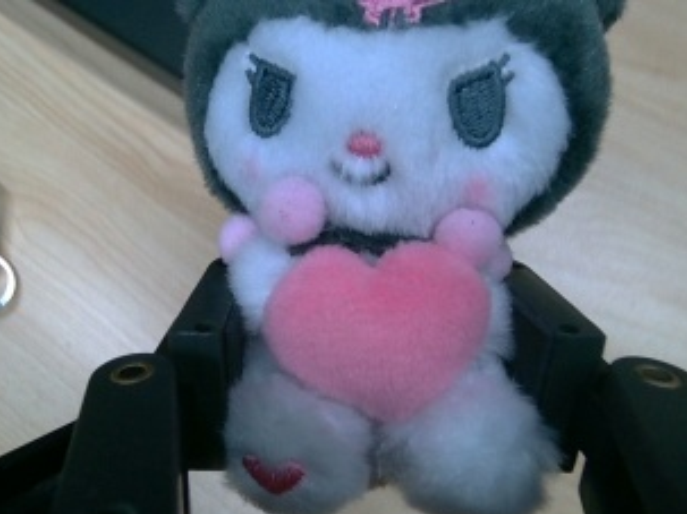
What's the actual width across the pink heart at pixel (375, 329)?
A: 0.6 inches B: 3.4 inches C: 1.9 inches D: 1.0 inches
D: 1.0 inches
How far away does the pink heart at pixel (375, 329) sit from the point where this was shot?
A: 2.4 inches B: 1.4 inches C: 0.8 inches
A: 2.4 inches
what depth is the plush toy at pixel (395, 118) at
A: 1.7 inches B: 1.1 inches C: 2.5 inches D: 3.8 inches
C: 2.5 inches
Measure the straight-line distance from the pink heart at pixel (375, 329) to the plush toy at pixel (395, 118).
A: 2.2 inches B: 1.1 inches
B: 1.1 inches
